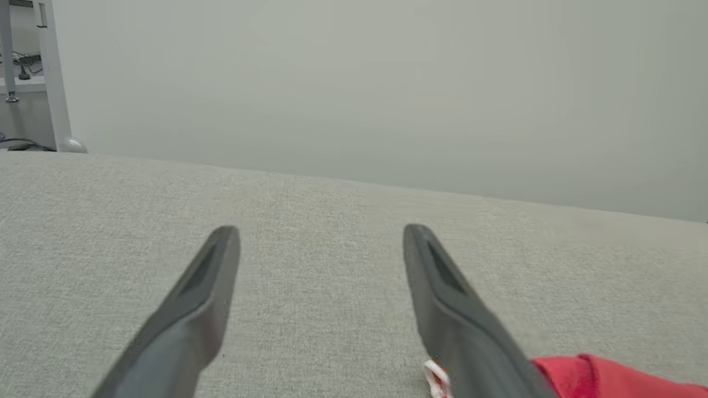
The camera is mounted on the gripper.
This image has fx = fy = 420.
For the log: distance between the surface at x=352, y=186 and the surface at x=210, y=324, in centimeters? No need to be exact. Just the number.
38
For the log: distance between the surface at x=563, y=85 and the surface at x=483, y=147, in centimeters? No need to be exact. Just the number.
14
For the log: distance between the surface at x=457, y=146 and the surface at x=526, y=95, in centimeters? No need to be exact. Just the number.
12
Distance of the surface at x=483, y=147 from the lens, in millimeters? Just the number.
709
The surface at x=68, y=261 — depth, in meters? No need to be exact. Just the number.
0.27
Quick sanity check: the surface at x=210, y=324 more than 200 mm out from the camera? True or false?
False.
